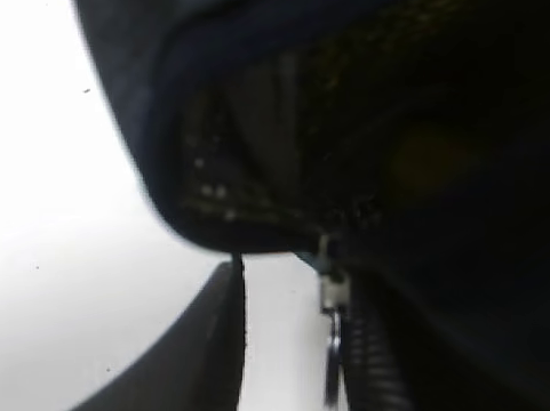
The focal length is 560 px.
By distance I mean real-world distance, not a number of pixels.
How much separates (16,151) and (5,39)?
61mm

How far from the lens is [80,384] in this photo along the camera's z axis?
186mm

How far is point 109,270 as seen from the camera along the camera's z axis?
0.655ft

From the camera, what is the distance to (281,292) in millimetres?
188

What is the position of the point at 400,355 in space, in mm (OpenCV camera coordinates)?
(18, 21, 81)

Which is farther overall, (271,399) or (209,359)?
(271,399)

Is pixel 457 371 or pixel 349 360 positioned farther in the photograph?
pixel 349 360

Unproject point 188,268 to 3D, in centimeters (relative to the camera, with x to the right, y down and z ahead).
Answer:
(-3.0, 2.2, 19.5)

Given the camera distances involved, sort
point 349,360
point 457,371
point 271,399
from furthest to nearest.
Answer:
point 271,399 → point 349,360 → point 457,371

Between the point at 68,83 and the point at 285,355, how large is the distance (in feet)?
0.47

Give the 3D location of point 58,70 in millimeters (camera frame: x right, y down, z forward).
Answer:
(-91, -57, 240)

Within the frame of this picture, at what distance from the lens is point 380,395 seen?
0.278ft

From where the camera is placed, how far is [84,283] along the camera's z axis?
0.654ft

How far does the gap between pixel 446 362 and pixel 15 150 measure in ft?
0.65

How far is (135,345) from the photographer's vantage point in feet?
0.61

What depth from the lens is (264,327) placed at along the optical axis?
185mm

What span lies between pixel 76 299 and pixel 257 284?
0.06 m

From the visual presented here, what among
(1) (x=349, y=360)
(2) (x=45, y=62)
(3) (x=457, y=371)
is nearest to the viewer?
(3) (x=457, y=371)

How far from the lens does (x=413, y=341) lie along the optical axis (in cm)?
8.4

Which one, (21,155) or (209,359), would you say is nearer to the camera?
(209,359)

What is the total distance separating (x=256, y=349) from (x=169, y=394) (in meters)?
0.11

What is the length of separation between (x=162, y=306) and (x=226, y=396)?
0.322ft

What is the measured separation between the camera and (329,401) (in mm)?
172
